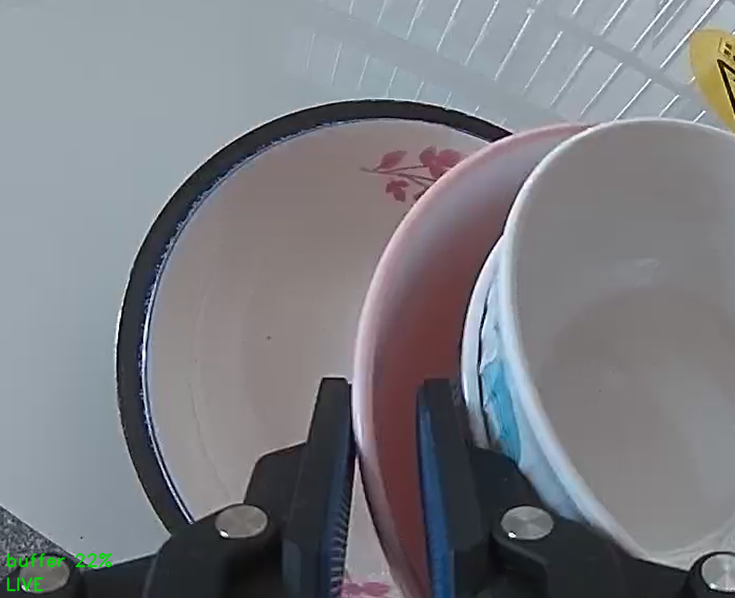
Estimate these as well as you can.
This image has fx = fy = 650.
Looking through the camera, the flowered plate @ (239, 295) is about 0.209 meters away.
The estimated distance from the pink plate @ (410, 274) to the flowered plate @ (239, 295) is 0.100 meters.
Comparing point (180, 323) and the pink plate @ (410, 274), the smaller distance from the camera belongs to the pink plate @ (410, 274).
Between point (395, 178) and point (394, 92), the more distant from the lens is point (394, 92).
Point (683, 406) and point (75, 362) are 0.196 meters apart.
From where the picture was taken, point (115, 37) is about 0.265 meters away.
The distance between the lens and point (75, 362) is 0.216 meters.
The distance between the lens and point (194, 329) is 0.193 meters.
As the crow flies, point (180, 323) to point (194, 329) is 0.005 meters.
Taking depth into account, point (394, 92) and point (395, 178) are 0.069 meters apart.
